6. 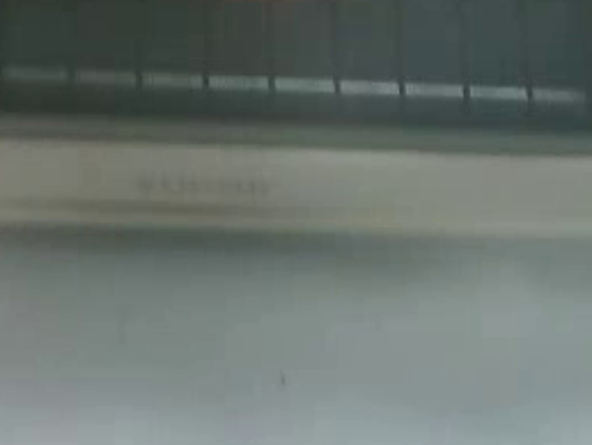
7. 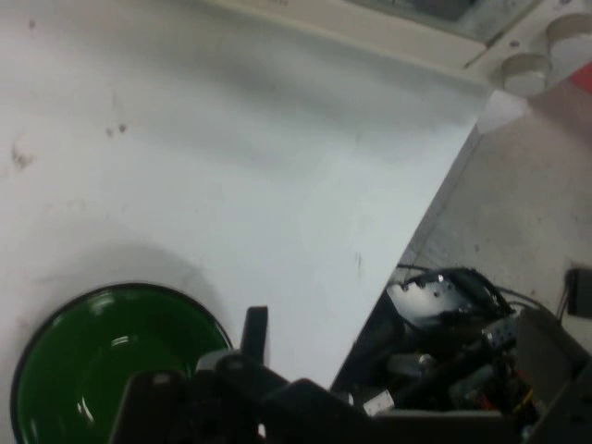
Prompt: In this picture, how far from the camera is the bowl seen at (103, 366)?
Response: 43.4 centimetres

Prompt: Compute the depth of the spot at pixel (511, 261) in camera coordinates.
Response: 121.2 centimetres

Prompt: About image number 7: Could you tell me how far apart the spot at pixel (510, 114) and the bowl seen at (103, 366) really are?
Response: 112.6 centimetres

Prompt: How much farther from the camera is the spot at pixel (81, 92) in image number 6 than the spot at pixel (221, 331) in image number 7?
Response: 9.1 centimetres

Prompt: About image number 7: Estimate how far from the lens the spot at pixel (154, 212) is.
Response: 47.8 centimetres

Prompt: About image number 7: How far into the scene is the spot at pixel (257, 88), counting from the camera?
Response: 52.2 centimetres

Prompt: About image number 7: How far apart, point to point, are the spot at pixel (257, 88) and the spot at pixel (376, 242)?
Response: 18.1 centimetres

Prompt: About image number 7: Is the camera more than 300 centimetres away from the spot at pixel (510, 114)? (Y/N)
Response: N

